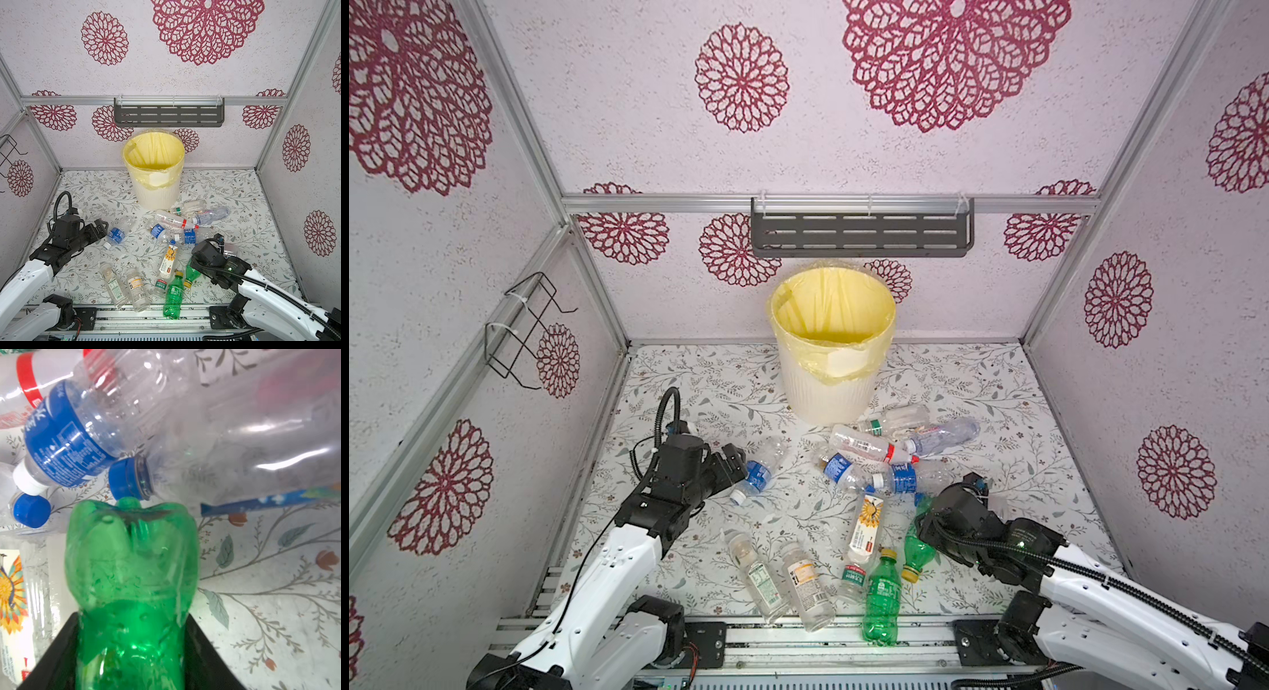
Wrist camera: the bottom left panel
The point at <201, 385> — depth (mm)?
Approximately 152 mm
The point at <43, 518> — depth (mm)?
Approximately 167 mm
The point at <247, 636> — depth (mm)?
Approximately 158 mm
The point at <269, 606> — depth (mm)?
Approximately 153 mm
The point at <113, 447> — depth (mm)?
Approximately 124 mm
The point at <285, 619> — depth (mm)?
Approximately 152 mm
